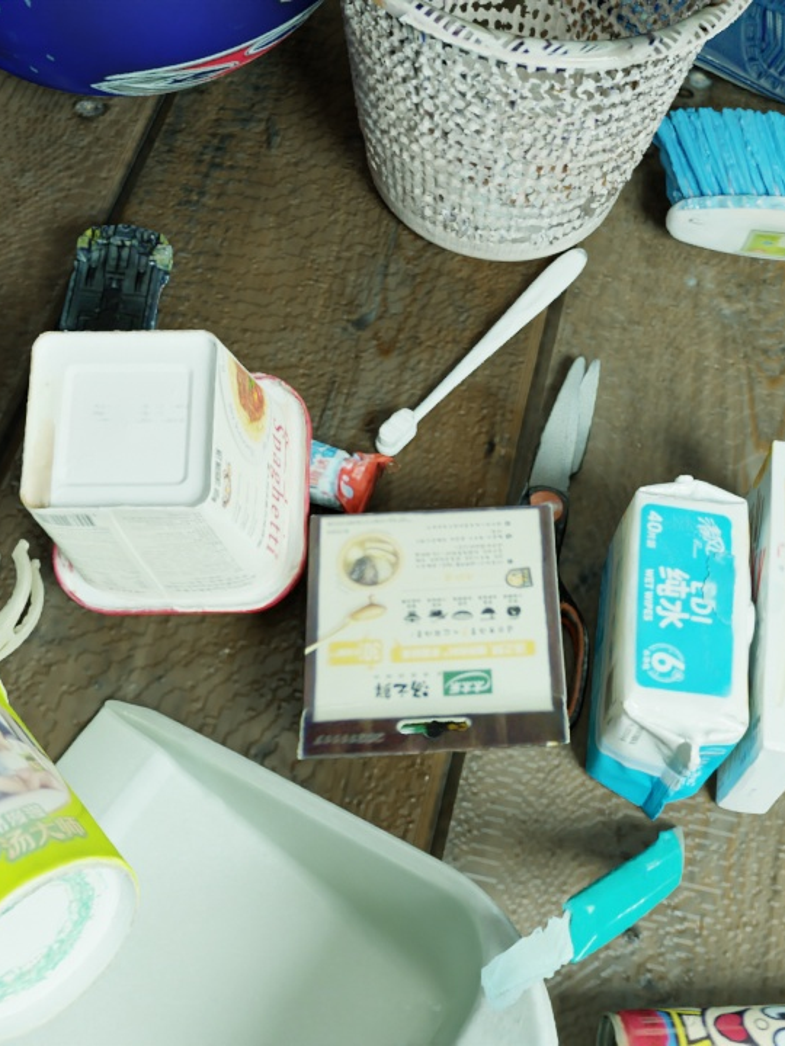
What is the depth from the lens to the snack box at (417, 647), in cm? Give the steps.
Edge pixels: (304, 633), (563, 633)
Physical span across the view ≈ 11.5 cm
Span in the image = 563 - 304 = 259 px
Focal length ≈ 1330 px
Distance from the camera = focal length × physical span / span in the image = 1330 × 11.5 / 259 = 59.1 cm
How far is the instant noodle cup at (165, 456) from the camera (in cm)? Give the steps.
Edge pixels: (22, 470), (308, 470)
Physical span across the view ≈ 12.5 cm
Span in the image = 308 - 22 = 286 px
Distance from the camera = focal length × physical span / span in the image = 1330 × 12.5 / 286 = 58.1 cm
